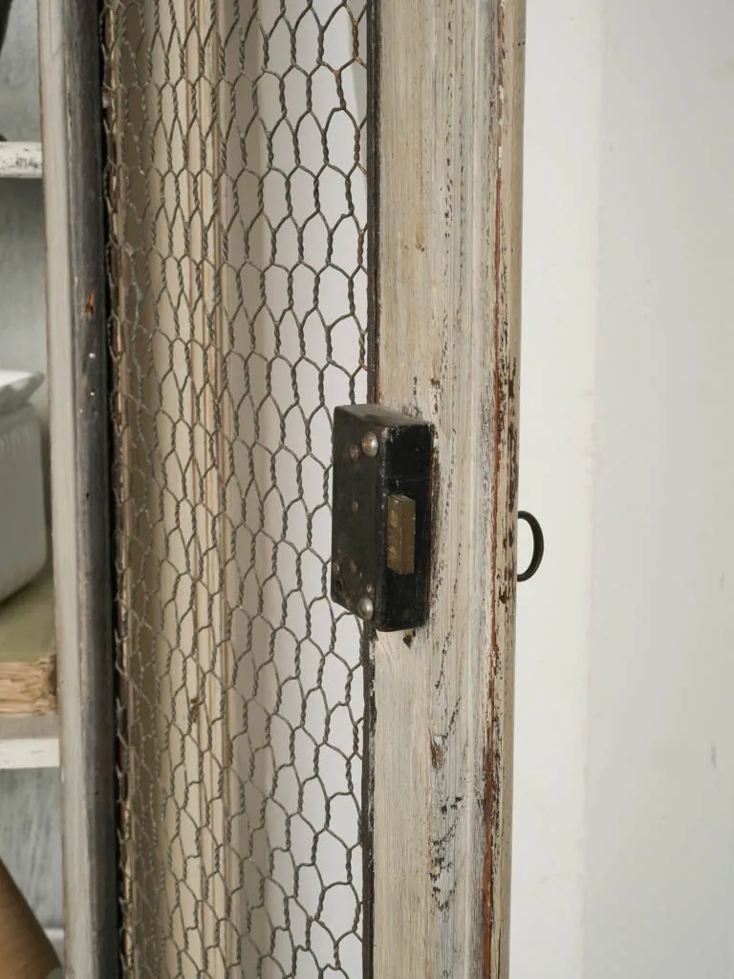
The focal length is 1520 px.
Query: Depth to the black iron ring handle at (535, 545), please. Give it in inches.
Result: ~23.4 in.
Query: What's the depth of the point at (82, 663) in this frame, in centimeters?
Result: ~66.4 cm.
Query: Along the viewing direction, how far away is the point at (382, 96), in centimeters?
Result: ~47.8 cm.
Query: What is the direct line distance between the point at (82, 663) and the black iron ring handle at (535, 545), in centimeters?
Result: ~21.0 cm.
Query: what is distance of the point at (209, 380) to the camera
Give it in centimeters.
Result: ~62.9 cm.
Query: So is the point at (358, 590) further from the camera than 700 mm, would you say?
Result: Nope.
